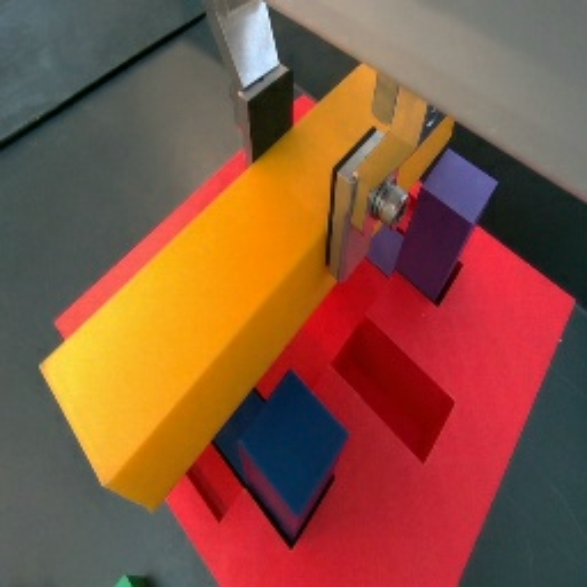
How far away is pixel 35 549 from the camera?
0.214m

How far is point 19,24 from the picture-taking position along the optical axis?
0.355m

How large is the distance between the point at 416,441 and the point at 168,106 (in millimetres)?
344

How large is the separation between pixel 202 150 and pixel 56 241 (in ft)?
0.480

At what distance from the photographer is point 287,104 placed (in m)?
0.139

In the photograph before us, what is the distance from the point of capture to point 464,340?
21.2 centimetres

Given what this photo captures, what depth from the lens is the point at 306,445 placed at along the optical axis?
0.438ft

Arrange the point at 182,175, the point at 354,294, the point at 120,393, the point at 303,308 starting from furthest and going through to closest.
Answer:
the point at 182,175 → the point at 354,294 → the point at 303,308 → the point at 120,393

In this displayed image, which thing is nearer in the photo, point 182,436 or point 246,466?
point 182,436

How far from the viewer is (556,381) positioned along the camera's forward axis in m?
0.262

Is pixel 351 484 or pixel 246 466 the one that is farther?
pixel 351 484

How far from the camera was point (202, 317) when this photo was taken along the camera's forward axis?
0.357 feet

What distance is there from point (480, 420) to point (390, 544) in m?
0.071

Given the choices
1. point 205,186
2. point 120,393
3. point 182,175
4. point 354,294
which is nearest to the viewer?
point 120,393

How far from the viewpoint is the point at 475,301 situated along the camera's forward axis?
0.734 feet

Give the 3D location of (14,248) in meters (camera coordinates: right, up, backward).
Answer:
(-0.234, 0.029, -0.304)

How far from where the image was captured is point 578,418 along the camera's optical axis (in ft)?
0.822

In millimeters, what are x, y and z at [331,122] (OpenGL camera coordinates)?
(18, 52, -145)

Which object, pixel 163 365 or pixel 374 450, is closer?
pixel 163 365

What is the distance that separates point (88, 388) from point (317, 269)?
79 millimetres

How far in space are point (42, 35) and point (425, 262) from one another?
41.1cm

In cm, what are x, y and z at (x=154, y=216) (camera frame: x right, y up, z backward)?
(-11.9, 5.2, -32.1)
